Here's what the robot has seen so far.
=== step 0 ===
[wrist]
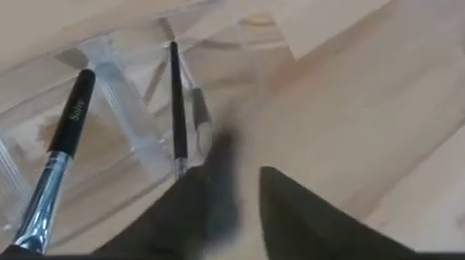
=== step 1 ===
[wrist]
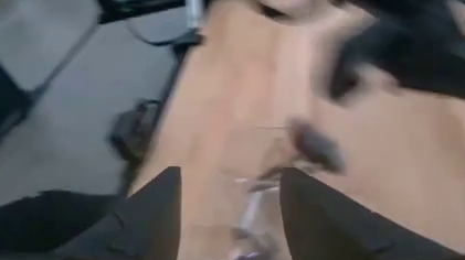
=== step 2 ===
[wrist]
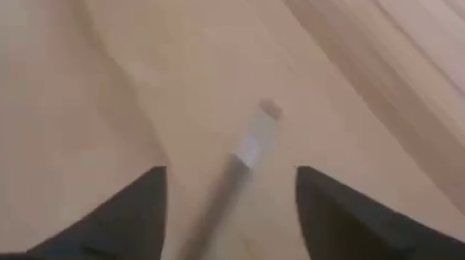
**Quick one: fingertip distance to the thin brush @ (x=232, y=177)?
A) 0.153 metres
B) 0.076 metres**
B

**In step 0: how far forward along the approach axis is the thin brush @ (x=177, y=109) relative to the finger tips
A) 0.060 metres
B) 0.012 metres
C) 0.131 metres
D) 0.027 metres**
C

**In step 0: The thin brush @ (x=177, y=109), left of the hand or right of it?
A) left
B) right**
A

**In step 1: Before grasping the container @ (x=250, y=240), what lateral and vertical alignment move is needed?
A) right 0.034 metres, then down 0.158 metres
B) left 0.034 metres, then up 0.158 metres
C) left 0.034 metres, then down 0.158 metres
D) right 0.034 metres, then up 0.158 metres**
A

